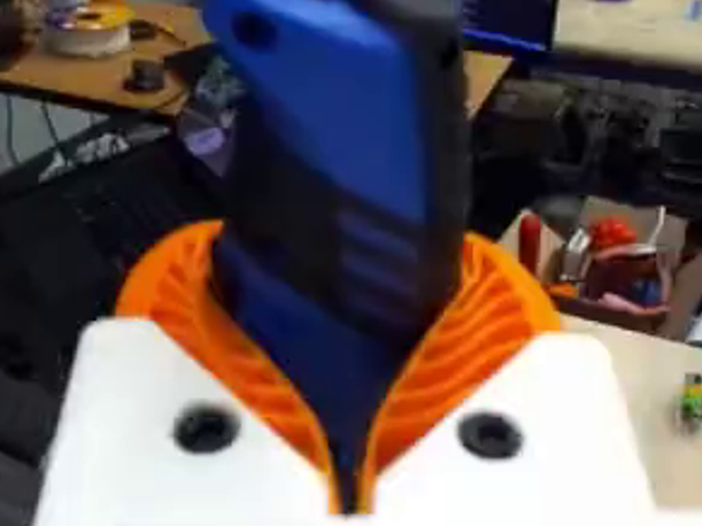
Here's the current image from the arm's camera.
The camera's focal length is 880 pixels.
Is the spot at pixel (186,90) in front of the screwdriver near (346,208), as seen from the camera?
a) Yes b) No
Answer: b) No
Of the spot at pixel (331,194) and the spot at pixel (667,220), is the latter farther from the camera?
a) No b) Yes
Answer: b) Yes
From where this photo was taken, how far away is the spot at pixel (495,153)?
a) 3.0 m b) 1.7 m
Answer: a) 3.0 m
How do the spot at pixel (611,107) and the spot at pixel (695,32) compare, which is closer to the camera?
a) the spot at pixel (611,107) b) the spot at pixel (695,32)
Answer: b) the spot at pixel (695,32)
Judge whether the spot at pixel (664,413) lies more than 1 m away from the camera.
a) No b) Yes
Answer: a) No
